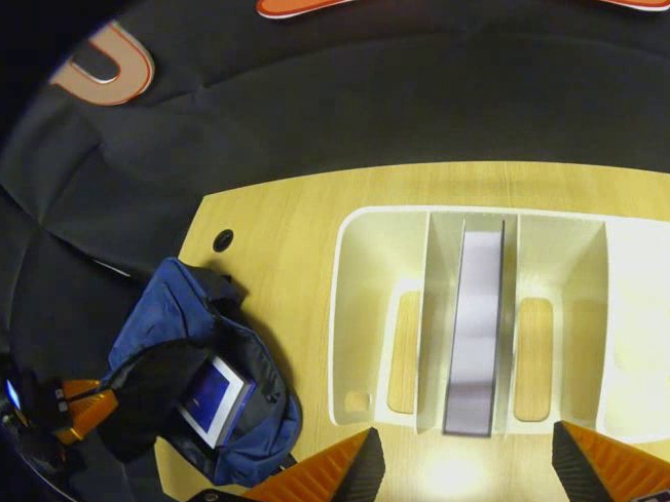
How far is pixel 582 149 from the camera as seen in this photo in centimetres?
39.3

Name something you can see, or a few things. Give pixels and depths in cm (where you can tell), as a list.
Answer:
- bookshelf (512,319)
- schoolbag (203,380): 48.0 cm

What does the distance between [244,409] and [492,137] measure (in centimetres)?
60.1

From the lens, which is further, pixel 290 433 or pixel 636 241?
pixel 290 433

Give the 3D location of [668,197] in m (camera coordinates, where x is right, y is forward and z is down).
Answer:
(0.531, 0.338, -0.135)

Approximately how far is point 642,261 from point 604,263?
3.8cm

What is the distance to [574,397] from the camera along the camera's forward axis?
0.796 ft

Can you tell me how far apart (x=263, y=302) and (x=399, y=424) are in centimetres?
31.7

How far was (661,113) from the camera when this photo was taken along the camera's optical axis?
0.766 feet

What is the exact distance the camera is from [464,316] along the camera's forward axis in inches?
7.57

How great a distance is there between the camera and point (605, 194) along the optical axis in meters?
0.393

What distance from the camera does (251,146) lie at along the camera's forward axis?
54.2 centimetres

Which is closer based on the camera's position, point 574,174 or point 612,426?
point 612,426

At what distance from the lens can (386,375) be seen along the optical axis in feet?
1.335

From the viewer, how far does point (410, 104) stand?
39.1 centimetres

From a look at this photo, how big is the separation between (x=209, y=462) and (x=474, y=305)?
1.722 feet

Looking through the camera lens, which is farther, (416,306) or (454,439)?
(416,306)

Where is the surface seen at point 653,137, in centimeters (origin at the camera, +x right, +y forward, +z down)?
(42.2, 28.6, -22.1)
